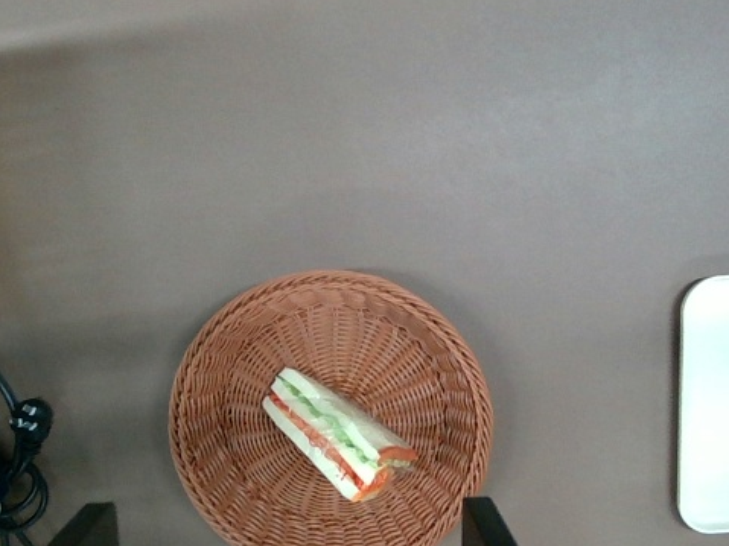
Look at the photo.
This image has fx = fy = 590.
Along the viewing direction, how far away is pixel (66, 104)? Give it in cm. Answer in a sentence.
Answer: Pixel (66, 104) lies at roughly 55.5 cm from the camera.
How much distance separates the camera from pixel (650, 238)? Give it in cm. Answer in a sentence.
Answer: In camera coordinates, pixel (650, 238) has a depth of 56.0 cm.
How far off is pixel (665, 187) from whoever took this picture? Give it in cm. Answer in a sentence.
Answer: The camera sees pixel (665, 187) at a depth of 55.5 cm.
